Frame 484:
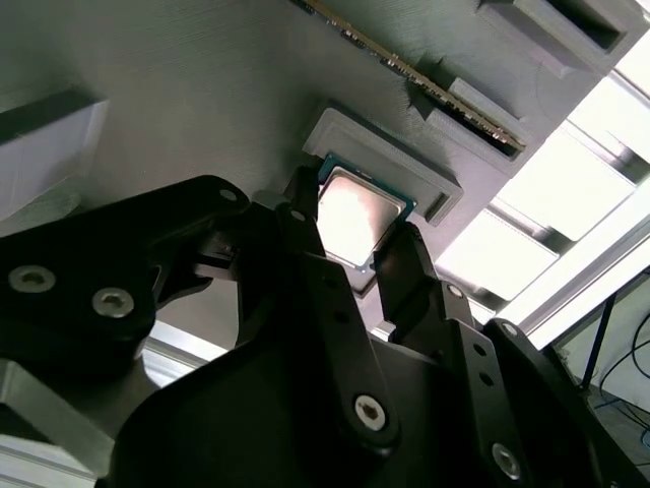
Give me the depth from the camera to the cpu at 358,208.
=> Approximately 146 mm.
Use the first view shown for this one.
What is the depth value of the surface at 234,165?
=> Approximately 153 mm.
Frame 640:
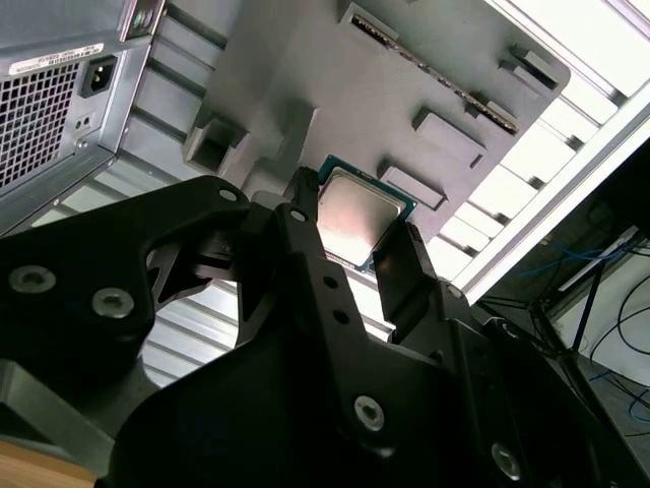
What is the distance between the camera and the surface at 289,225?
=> Approximately 108 mm.
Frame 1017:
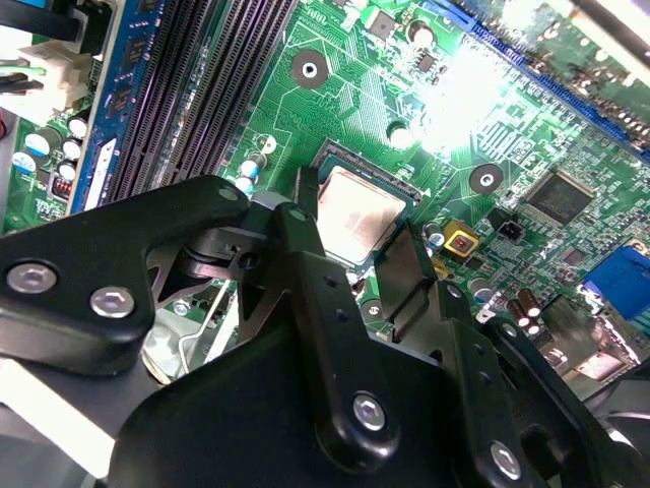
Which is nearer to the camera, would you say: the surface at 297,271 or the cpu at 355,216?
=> The surface at 297,271.
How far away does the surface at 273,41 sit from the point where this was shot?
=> Approximately 121 mm.
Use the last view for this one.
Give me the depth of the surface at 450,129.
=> Approximately 140 mm.
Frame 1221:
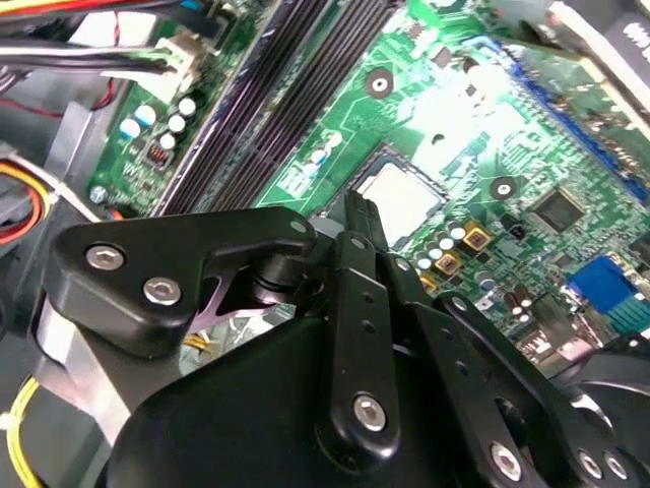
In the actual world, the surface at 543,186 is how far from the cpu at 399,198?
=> Approximately 67 mm.
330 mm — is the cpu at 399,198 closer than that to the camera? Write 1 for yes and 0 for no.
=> 1
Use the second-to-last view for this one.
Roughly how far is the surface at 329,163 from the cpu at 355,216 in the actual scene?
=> Approximately 23 mm.
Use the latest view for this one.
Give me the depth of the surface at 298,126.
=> Approximately 166 mm.
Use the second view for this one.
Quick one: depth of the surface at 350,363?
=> Approximately 70 mm.
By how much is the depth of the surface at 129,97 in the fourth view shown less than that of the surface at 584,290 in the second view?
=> 1049 mm.
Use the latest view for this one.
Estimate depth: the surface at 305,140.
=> Approximately 175 mm.
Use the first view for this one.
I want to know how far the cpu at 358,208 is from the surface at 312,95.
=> Approximately 43 mm.
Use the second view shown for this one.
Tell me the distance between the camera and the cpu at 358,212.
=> Approximately 154 mm.
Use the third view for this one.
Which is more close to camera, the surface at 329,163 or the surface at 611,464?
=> The surface at 611,464.
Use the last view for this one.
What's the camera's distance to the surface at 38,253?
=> Approximately 222 mm.
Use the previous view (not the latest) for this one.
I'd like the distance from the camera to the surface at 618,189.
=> Approximately 150 mm.
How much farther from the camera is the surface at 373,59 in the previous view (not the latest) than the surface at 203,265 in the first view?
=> 24 mm.
